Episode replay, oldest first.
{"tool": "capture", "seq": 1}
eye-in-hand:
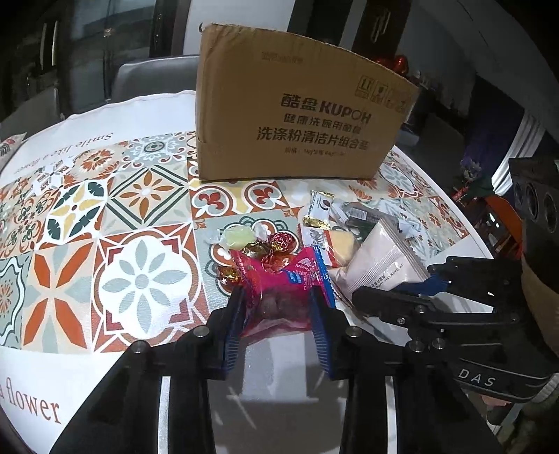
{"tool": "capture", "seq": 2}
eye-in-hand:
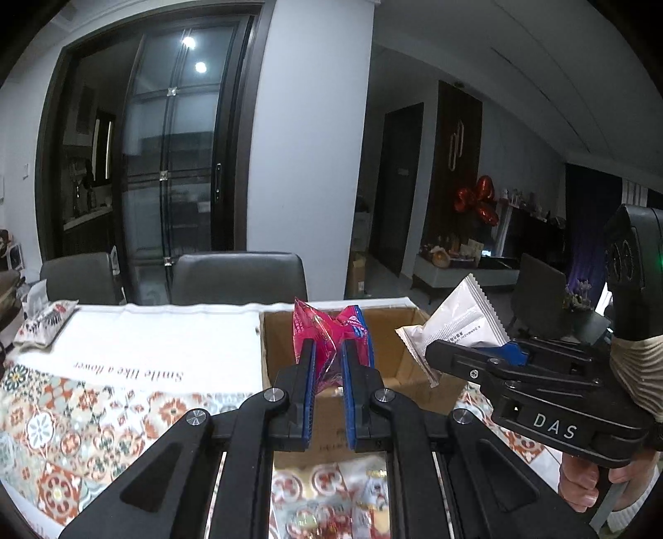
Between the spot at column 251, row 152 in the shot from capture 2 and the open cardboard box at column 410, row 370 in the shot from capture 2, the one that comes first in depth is the open cardboard box at column 410, row 370 in the shot from capture 2.
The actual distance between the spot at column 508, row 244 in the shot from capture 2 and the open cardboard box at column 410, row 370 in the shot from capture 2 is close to 3371 mm.
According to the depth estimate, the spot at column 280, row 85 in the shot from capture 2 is 1005 mm from the camera.
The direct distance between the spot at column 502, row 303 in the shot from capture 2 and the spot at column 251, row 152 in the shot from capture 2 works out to 2894 mm.
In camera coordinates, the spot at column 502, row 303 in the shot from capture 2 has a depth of 2462 mm.
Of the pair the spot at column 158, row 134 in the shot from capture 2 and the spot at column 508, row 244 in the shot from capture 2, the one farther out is the spot at column 508, row 244 in the shot from capture 2.
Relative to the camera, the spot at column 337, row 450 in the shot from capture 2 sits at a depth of 250 mm.
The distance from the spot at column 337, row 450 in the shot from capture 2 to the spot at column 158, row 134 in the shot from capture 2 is 1583 mm.
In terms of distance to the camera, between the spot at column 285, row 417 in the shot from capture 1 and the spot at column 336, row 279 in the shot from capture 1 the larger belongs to the spot at column 336, row 279 in the shot from capture 1.
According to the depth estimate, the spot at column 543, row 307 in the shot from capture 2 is 1065 mm from the camera.
